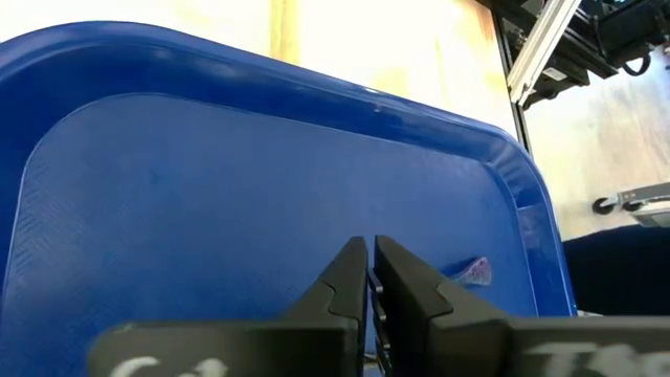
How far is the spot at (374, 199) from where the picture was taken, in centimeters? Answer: 20.4 cm
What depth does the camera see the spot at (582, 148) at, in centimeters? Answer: 225.7 cm
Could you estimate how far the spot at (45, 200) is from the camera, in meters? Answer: 0.124 m
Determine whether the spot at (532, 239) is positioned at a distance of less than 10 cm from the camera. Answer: no
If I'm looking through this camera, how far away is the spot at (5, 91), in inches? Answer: 4.5 in
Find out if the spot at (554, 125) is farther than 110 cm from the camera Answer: yes
